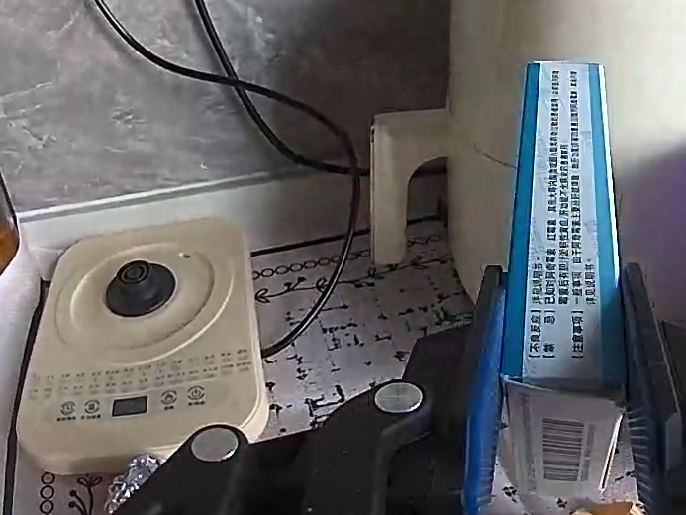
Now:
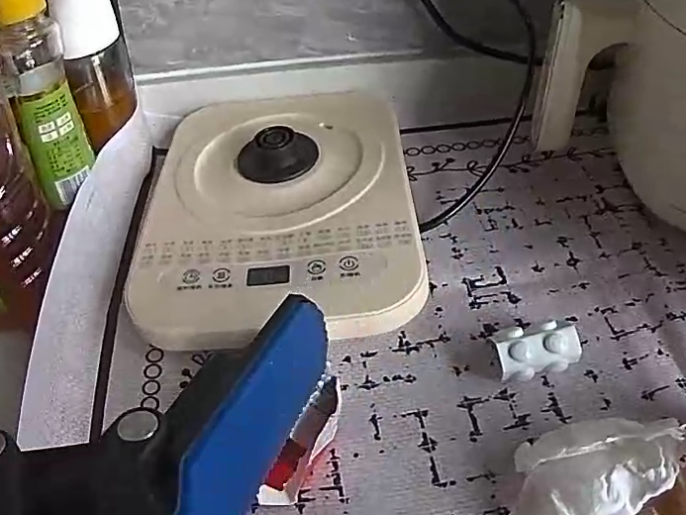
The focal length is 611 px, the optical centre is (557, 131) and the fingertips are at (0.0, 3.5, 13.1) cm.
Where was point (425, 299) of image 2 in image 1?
[265, 423]
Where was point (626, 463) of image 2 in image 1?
out of view
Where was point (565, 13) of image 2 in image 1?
[376, 137]
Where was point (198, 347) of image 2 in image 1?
[81, 471]
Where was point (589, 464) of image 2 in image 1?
out of view
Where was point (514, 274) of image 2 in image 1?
[352, 392]
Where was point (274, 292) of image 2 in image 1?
[135, 423]
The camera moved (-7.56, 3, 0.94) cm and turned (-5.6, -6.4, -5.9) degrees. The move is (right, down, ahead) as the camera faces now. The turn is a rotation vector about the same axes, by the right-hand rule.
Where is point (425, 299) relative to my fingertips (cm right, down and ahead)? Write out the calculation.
Match in image 1: (265, 423)
Lens distortion: too large to triangulate
Depth by eye ≈ 30.5 cm
Right of the camera ≈ -6.9 cm
Down from the camera ≈ 8.8 cm
Offset = (right, down, depth) - fingertips = (-6.9, 8.8, 30.5) - (0.0, 3.5, 13.1) = (-6.9, 5.3, 17.4) cm
Between the fingers? no
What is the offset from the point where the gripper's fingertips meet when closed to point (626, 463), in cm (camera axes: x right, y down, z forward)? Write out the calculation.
Match in image 1: out of view, so can't triangulate
Depth by eye ≈ 22.3 cm
Right of the camera ≈ 2.8 cm
Down from the camera ≈ 13.6 cm
Offset = (right, down, depth) - fingertips = (2.8, 13.6, 22.3) - (0.0, 3.5, 13.1) = (2.8, 10.1, 9.2) cm
Between the fingers? no
